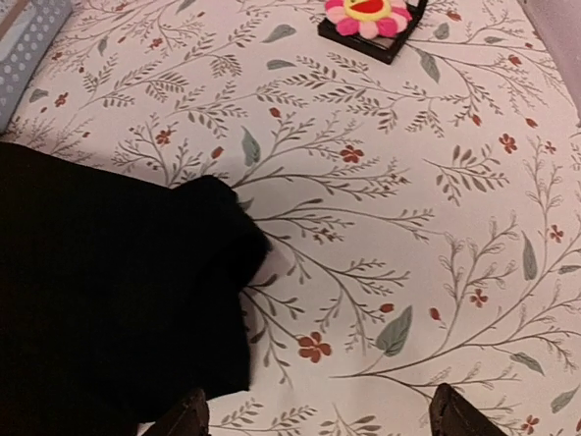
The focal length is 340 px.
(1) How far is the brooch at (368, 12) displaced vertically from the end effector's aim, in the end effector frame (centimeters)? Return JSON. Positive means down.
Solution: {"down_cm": -15.4}
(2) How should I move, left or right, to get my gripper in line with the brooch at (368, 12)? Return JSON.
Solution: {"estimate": "right"}
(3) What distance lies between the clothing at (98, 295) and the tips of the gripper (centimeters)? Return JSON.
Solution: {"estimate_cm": 17.7}
